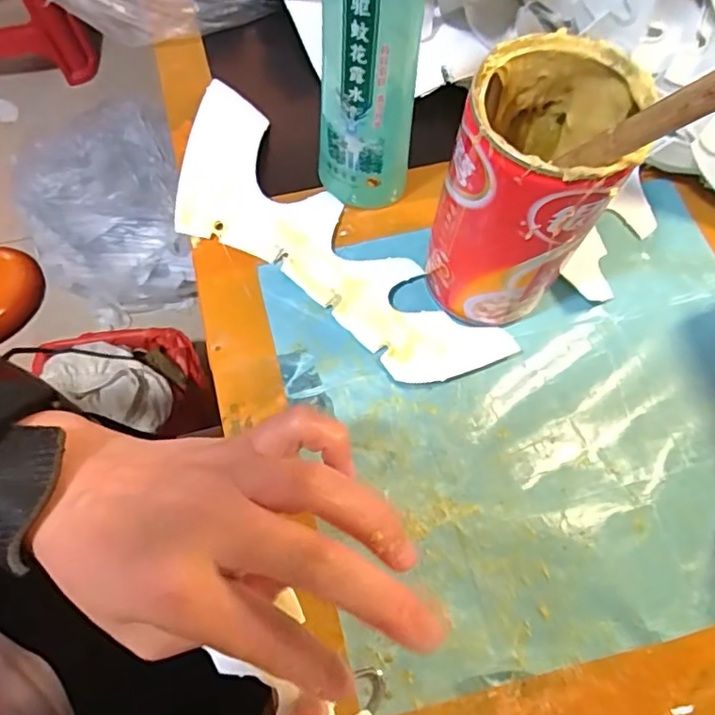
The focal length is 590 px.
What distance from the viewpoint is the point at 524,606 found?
252 millimetres

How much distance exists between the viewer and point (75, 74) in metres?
1.31

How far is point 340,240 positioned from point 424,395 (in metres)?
0.10

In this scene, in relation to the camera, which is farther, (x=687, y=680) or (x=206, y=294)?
(x=206, y=294)

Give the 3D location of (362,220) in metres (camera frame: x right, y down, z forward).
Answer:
(0.003, -0.076, 0.326)

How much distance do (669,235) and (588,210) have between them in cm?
14.0

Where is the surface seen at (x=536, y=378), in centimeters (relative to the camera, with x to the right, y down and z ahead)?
(9.0, 1.1, 29.4)

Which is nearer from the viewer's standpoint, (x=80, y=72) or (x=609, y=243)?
(x=609, y=243)

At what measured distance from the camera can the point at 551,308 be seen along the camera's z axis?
30.7 centimetres

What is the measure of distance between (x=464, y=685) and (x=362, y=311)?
173 mm

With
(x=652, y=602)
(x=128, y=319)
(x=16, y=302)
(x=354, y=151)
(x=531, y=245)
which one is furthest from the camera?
(x=128, y=319)

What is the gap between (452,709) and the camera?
23.8 cm

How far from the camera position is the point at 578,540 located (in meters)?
0.26

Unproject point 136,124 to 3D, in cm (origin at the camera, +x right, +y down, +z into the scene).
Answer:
(-40.8, -43.1, 108.7)

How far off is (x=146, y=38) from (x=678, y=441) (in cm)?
38.0

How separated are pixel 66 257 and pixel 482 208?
41.90 inches

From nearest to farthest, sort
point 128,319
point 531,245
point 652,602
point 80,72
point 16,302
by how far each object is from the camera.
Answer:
point 531,245 → point 652,602 → point 16,302 → point 128,319 → point 80,72

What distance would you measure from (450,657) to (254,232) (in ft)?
0.74

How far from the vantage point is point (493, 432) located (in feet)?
0.93

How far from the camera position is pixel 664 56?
288 millimetres

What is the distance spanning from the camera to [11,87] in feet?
4.30

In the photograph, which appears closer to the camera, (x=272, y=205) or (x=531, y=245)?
(x=531, y=245)

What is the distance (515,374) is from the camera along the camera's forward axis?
296 millimetres
